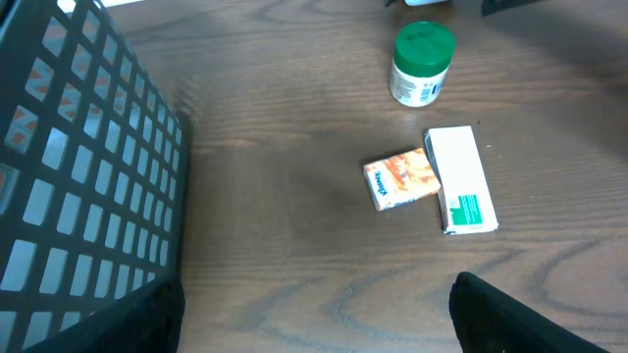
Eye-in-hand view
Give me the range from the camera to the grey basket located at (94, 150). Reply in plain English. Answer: The grey basket located at (94, 150) has a depth from the camera of 23.7 cm.
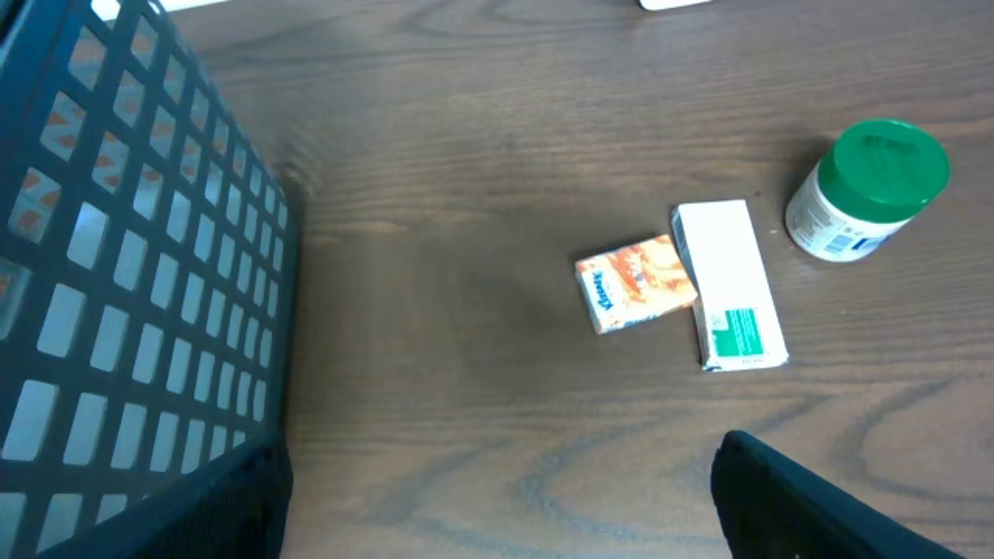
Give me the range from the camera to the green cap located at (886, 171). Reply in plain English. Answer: The green cap located at (886, 171) has a depth from the camera of 31.1 cm.
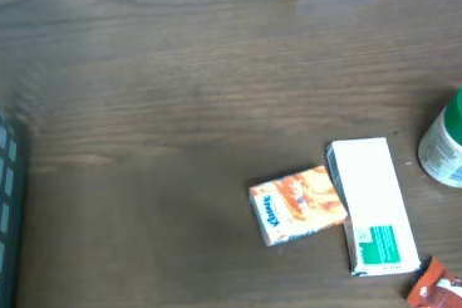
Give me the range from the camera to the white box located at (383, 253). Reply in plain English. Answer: The white box located at (383, 253) has a depth from the camera of 34.1 cm.
